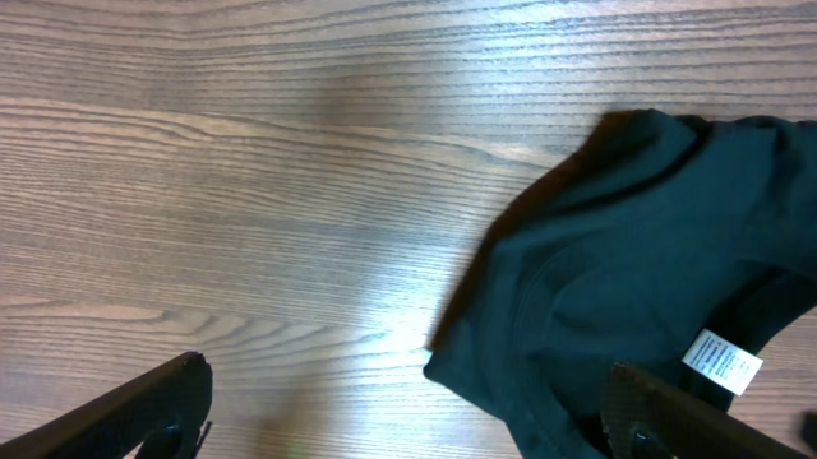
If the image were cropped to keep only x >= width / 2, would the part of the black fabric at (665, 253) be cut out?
no
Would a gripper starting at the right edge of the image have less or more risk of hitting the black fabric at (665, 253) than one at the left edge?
more
